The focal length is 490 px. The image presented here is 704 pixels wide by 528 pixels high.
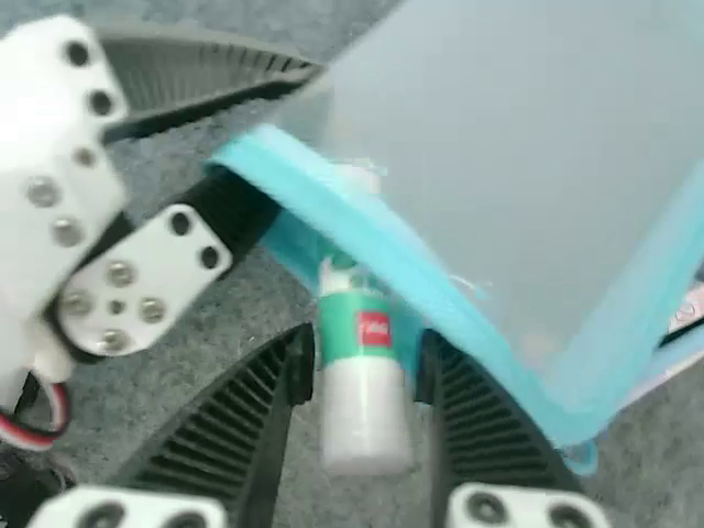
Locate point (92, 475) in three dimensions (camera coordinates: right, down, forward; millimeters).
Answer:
(-143, 113, 265)

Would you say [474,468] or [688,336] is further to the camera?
[688,336]

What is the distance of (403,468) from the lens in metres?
0.114

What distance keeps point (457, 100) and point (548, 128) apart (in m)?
0.047

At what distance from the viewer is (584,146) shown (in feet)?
0.764

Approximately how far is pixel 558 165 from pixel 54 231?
203mm

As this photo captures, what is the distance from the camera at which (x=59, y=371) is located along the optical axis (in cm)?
10.3

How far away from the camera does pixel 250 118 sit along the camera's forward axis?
0.240 metres

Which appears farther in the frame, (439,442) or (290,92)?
(290,92)

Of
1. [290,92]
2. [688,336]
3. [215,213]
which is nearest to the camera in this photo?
[215,213]

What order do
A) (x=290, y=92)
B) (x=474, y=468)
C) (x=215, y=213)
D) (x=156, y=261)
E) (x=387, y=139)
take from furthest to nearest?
(x=387, y=139), (x=290, y=92), (x=215, y=213), (x=156, y=261), (x=474, y=468)

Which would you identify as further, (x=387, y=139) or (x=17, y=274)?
(x=387, y=139)

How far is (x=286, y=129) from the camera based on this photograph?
0.550 ft

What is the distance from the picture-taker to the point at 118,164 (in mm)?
239

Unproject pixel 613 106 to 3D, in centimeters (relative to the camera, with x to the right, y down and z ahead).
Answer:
(12.0, -7.6, 23.9)

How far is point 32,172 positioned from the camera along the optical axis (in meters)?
0.091

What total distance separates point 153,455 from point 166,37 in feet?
0.360

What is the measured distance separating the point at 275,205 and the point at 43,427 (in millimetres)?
200

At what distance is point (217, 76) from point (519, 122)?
138 mm

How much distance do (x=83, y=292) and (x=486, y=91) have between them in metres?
0.182

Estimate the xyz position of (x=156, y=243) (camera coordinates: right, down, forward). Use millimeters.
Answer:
(-48, -5, 117)

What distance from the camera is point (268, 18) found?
0.235 meters

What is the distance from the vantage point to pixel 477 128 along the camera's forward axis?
0.218 metres
